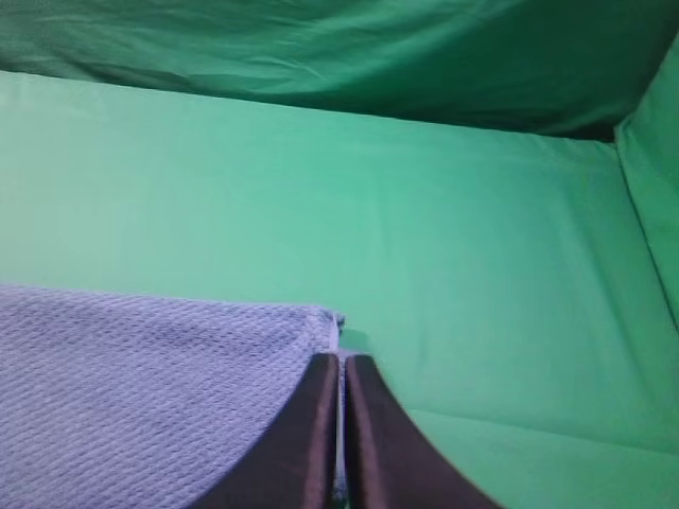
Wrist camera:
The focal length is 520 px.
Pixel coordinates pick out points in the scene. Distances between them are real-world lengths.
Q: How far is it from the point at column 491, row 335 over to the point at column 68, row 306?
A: approximately 0.393 m
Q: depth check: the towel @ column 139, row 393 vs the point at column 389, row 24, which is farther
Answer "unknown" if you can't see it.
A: the point at column 389, row 24
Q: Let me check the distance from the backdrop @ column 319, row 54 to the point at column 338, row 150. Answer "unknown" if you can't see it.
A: approximately 0.117 m
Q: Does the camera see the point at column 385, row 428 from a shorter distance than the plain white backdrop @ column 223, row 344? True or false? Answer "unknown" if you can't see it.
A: unknown
